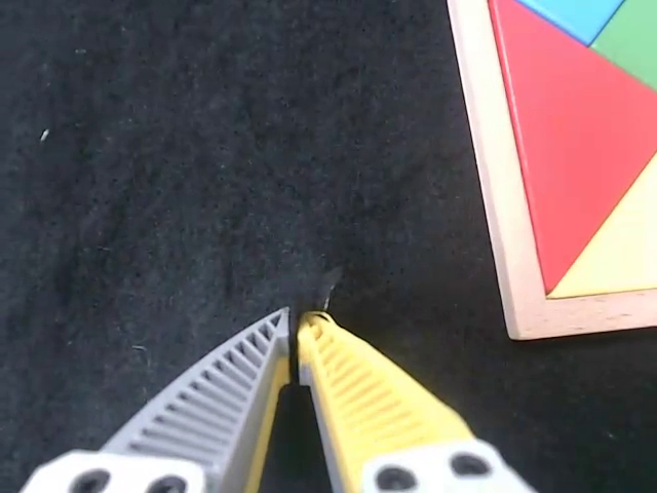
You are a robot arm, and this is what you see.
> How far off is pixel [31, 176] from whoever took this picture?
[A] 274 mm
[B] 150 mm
[B] 150 mm
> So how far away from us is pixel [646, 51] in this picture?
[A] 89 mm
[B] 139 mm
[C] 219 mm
[B] 139 mm
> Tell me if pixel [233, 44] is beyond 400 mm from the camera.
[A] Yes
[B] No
[B] No
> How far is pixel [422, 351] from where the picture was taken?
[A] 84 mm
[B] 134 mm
[B] 134 mm
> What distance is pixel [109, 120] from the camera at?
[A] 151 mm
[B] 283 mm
[A] 151 mm
